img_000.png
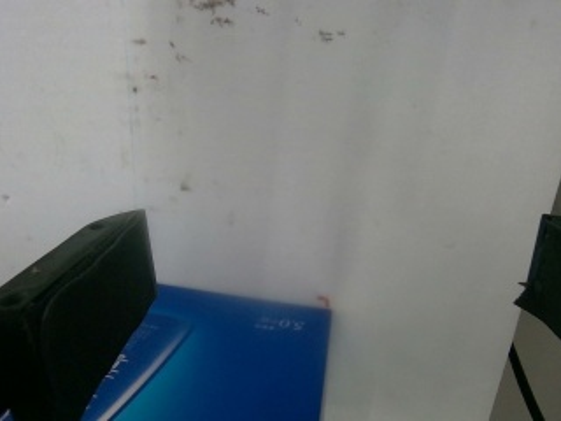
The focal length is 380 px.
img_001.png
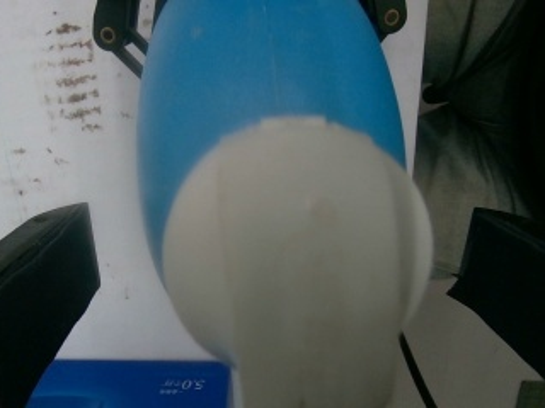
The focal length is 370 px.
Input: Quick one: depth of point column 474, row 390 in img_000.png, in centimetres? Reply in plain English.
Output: 29.7 cm, roughly.
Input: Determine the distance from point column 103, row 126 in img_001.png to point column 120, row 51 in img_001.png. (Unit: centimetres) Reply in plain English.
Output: My estimate is 15.1 cm.
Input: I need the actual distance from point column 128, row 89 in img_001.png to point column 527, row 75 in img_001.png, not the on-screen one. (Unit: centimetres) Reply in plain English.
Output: Approximately 33.9 cm.
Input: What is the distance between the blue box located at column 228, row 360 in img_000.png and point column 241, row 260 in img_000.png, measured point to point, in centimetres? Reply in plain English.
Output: approx 8.2 cm
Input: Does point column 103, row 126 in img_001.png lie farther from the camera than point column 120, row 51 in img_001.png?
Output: Yes
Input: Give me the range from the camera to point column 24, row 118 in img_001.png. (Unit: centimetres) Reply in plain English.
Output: About 25.1 cm from the camera.
